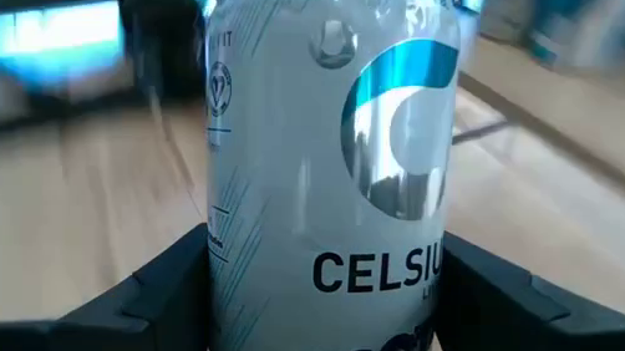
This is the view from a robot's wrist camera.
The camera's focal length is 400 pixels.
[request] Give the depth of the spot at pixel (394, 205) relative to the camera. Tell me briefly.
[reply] In this image, the depth of the spot at pixel (394, 205) is roughly 7.2 cm.
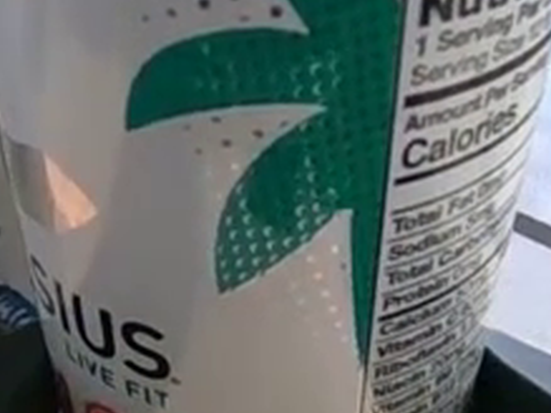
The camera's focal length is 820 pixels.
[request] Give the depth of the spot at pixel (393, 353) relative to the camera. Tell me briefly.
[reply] In this image, the depth of the spot at pixel (393, 353) is roughly 7.9 cm.
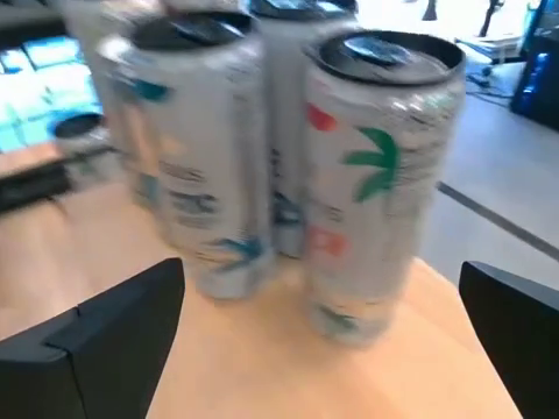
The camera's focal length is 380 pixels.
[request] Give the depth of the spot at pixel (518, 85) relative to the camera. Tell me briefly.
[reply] In this image, the depth of the spot at pixel (518, 85) is roughly 240.1 cm.
